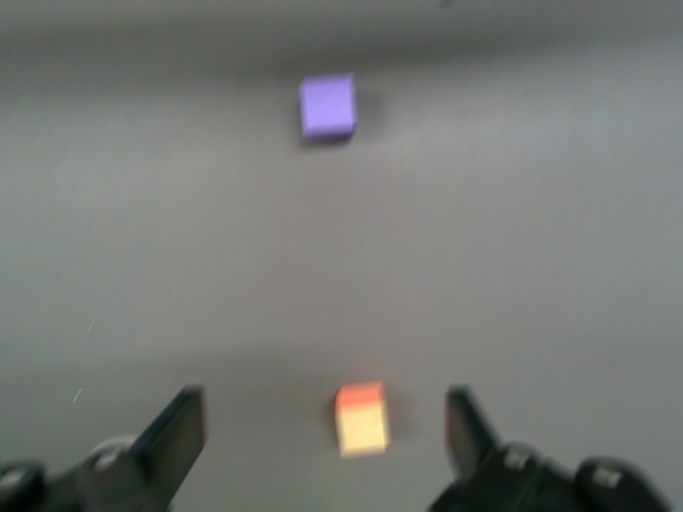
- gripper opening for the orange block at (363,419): 61 mm.
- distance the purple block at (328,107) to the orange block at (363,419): 403 mm.
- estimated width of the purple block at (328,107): 63 mm.
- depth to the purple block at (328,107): 504 mm.
